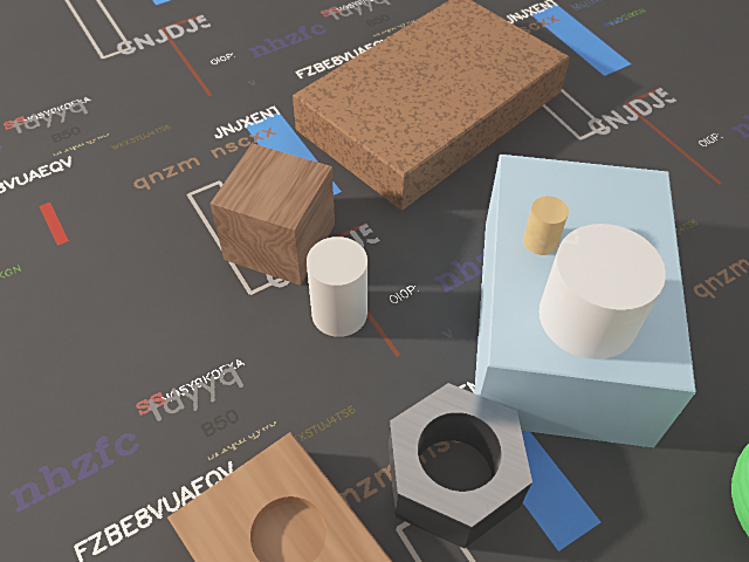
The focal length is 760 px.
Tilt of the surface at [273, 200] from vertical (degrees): 90 degrees
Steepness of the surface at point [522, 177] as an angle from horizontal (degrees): 0 degrees
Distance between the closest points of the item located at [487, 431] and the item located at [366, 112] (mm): 88 mm
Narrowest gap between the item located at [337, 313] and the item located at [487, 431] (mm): 42 mm
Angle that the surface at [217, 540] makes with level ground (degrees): 0 degrees
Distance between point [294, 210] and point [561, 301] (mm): 98 mm
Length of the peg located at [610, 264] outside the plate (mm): 26 mm
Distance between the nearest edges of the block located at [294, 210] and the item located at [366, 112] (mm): 23 mm
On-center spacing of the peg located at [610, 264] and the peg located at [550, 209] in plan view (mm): 31 mm
